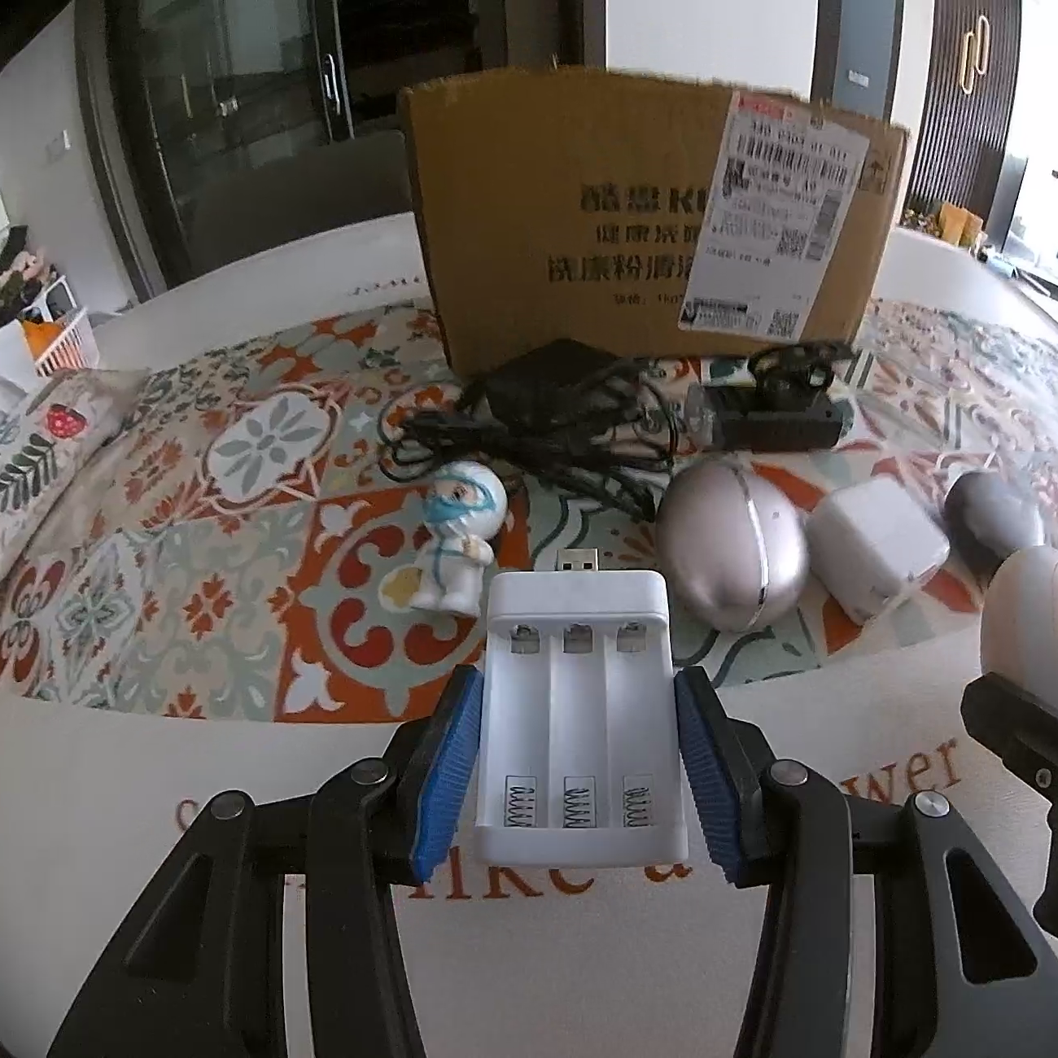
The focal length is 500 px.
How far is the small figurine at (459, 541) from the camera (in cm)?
16.0
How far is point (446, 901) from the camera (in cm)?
11.3
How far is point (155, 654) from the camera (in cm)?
15.4
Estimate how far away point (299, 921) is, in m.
0.10
